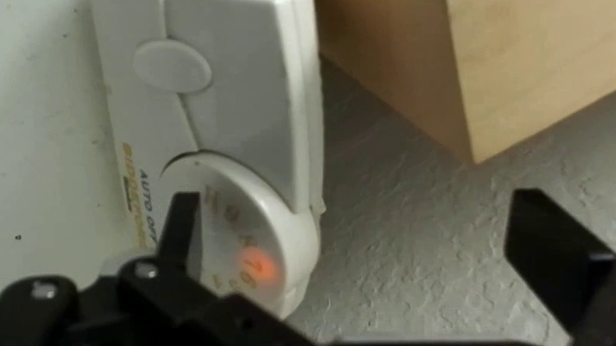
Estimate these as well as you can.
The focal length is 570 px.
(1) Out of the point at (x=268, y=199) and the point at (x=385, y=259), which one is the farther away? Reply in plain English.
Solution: Out of the point at (x=268, y=199) and the point at (x=385, y=259), the one further from the camera is the point at (x=385, y=259).
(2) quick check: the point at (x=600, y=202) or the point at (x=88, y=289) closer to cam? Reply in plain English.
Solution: The nearer to the camera, of the point at (x=600, y=202) and the point at (x=88, y=289), is the point at (x=88, y=289).
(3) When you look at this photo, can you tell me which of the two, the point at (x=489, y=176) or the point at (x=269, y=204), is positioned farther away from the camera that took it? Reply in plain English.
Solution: Of the pair the point at (x=489, y=176) and the point at (x=269, y=204), the one farther out is the point at (x=489, y=176).
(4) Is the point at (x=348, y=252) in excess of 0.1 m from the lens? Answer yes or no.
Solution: Yes
